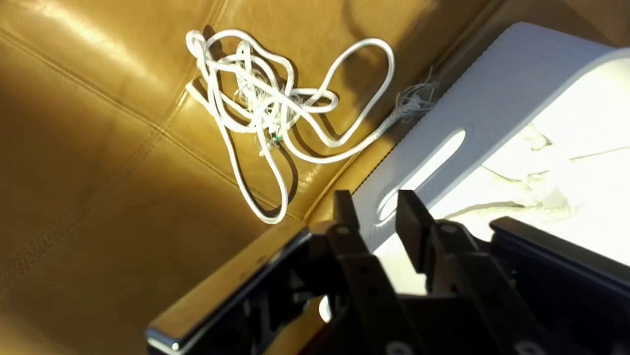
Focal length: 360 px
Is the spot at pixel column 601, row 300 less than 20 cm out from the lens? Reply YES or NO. YES
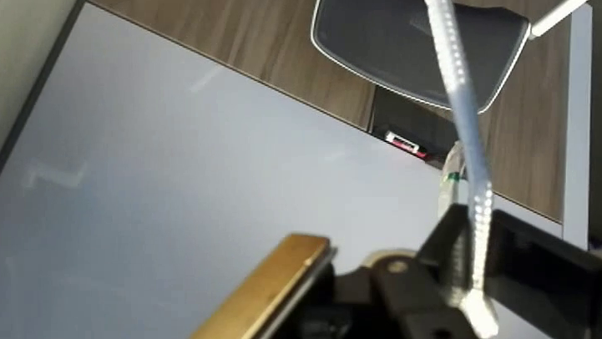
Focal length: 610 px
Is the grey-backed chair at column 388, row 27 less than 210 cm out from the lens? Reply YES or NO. YES
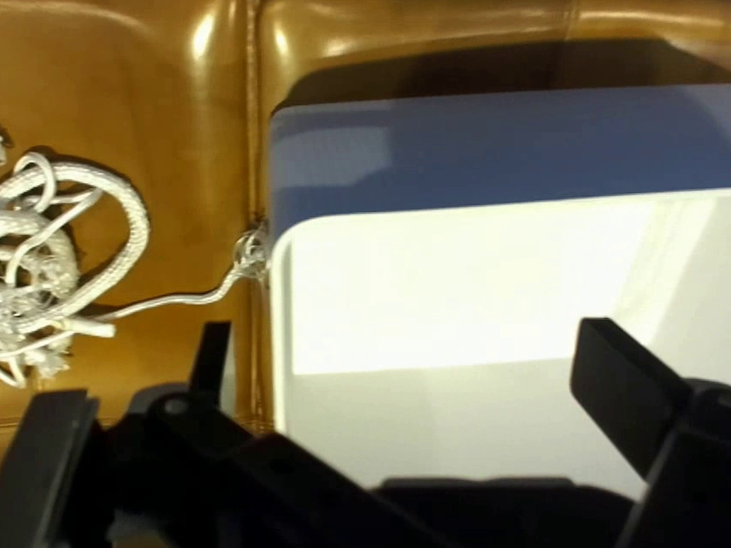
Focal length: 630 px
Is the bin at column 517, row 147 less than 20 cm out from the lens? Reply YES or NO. NO
